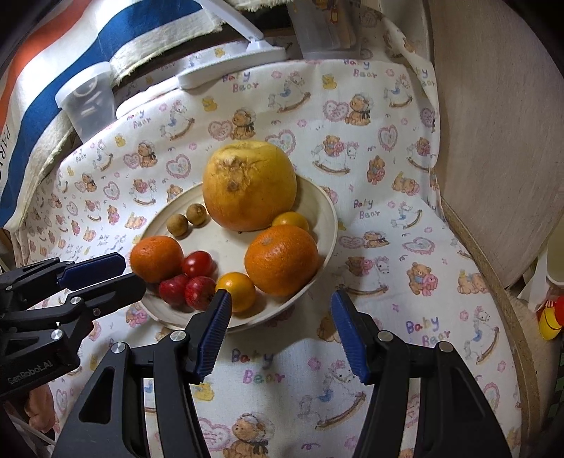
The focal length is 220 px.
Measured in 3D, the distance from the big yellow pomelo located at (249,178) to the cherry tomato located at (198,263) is 77 millimetres.
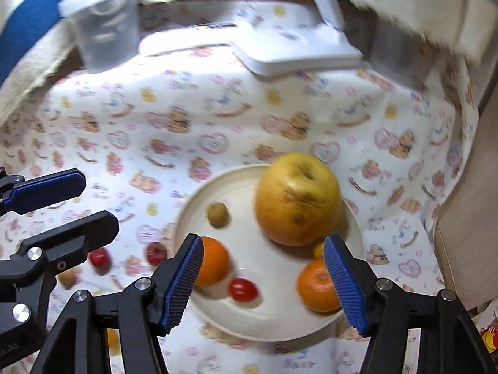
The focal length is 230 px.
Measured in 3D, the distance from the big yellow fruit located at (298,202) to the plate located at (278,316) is 108 millimetres.
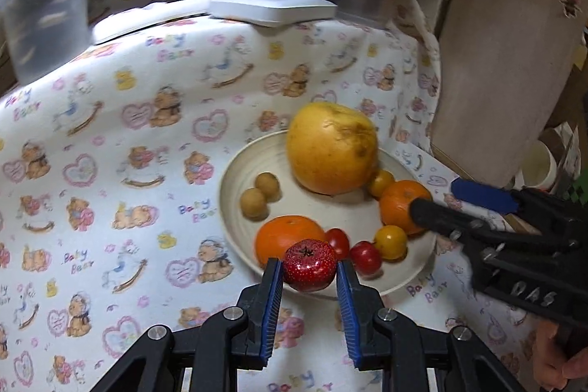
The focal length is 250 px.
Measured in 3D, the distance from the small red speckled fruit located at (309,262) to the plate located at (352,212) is 125 millimetres.
